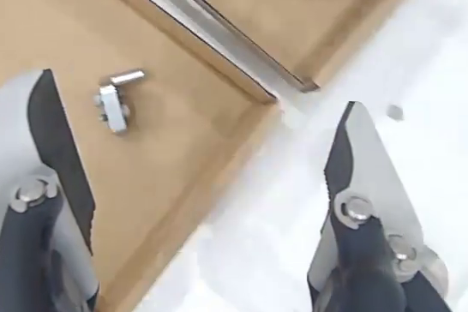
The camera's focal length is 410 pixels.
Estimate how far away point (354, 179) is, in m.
0.101
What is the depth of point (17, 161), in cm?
10.0
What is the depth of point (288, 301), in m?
0.306
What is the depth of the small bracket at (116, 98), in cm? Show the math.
Actual size ≈ 4.2 cm
Endpoints: (107, 125), (126, 72)
Size in pixels = sqrt((126 - 107)^2 + (125 - 72)^2) = 56 px
Distance = focal length * actual size / size in pixels = 410 * 4.2 / 56 = 30.8 cm
